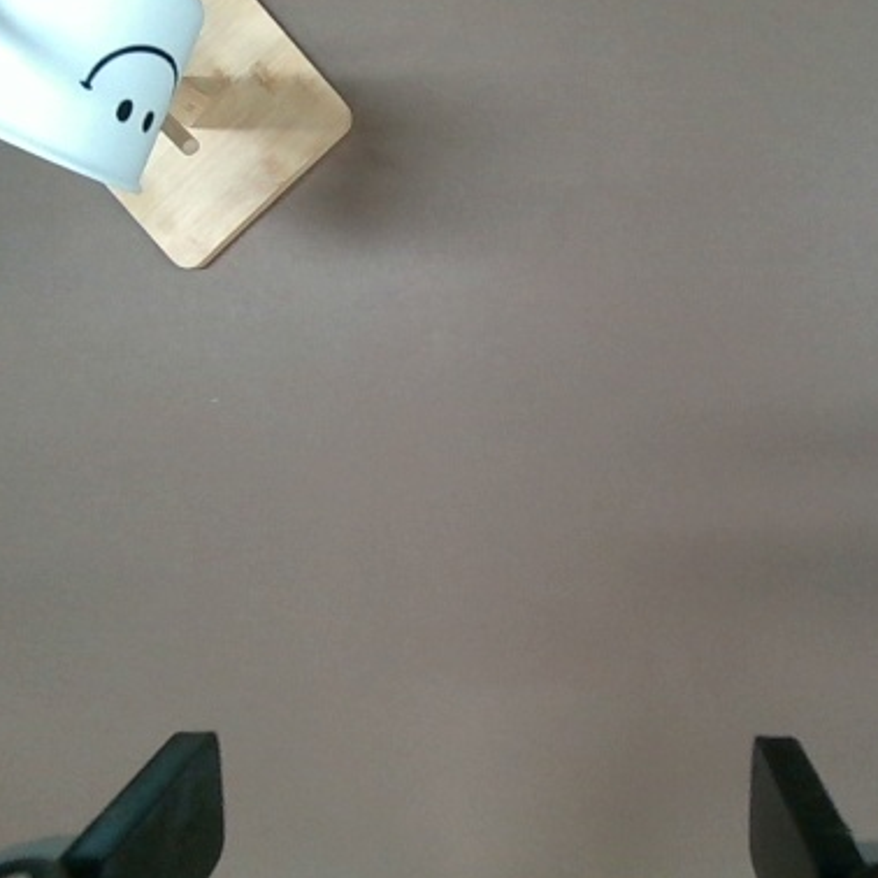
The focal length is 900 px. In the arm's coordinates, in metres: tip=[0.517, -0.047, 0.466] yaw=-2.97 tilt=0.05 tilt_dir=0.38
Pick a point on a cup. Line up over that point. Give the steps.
Cup: pixel (89, 17)
Where the gripper would land: (560, 466)
Offset right in the picture: about -0.160 m
Offset up in the picture: about 0.206 m
Picture right, in the arm's axes = (cos(yaw), sin(yaw)) = (cos(-2.97), sin(-2.97)) = (-0.985, -0.171)
Picture up, in the arm's axes = (-sin(yaw), cos(yaw)) = (0.171, -0.985)
Move = offset right * picture right + offset up * picture up = -0.160 * (-0.985, -0.171) + 0.206 * (0.171, -0.985) = (0.193, -0.176) m
Target = tip + move = (0.517, -0.047) + (0.193, -0.176) = (0.710, -0.223) m
Distance to move = sqrt(0.193^2 + (-0.176)^2) = 0.261 m
Lined up before moving (within 0.02 m)? 0.261 >= 0.02, so no
